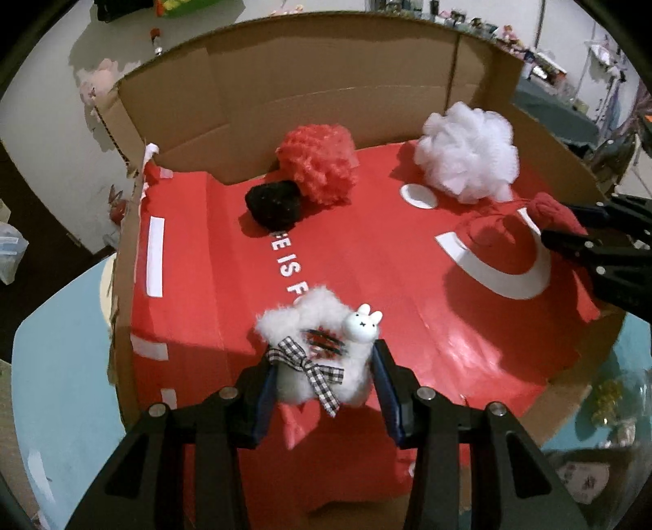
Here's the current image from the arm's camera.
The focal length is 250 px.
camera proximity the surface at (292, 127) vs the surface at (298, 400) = surface at (298, 400)
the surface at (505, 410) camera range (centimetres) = 6.0
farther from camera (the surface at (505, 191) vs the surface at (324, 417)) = surface at (505, 191)
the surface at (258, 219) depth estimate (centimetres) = 16.5
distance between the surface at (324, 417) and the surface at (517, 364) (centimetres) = 12.7
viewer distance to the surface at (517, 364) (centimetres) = 12.2
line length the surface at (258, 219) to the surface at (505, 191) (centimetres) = 20.0
